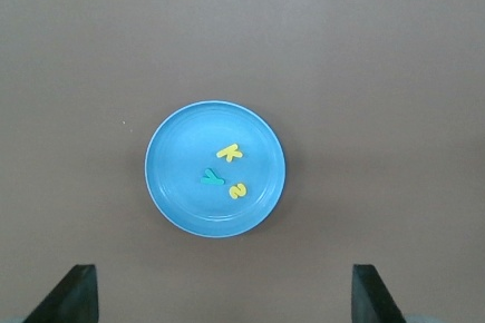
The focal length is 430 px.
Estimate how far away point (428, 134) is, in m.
0.617
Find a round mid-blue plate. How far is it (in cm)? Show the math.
Position in the image: (213, 156)
Edges: (145, 169), (284, 169)
Span in pixels = 284 - 145 = 139 px
Physical span: about 19.8 cm
Distance = focal length * physical span / span in pixels = 430 * 19.8 / 139 = 61.3 cm
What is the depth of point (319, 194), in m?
0.632
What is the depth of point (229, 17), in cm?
60.3
